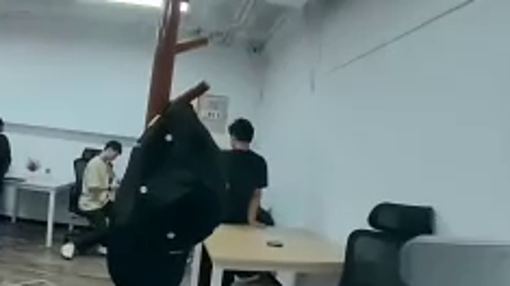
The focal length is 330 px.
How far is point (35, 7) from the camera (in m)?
4.03
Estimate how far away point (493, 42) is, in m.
1.22
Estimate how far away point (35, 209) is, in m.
4.37
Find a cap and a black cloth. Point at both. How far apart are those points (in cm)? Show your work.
Cap: at (172, 193), depth ≈ 39.0 cm
Black cloth: at (244, 165), depth ≈ 261.1 cm
Difference across the image ≈ 30.1 cm
Depth difference = 261.1 − 39.0 = 222.1 cm
Distance = √(difference across the image² + depth difference²) = √(30.1² + 222.1²) = 224.1 cm
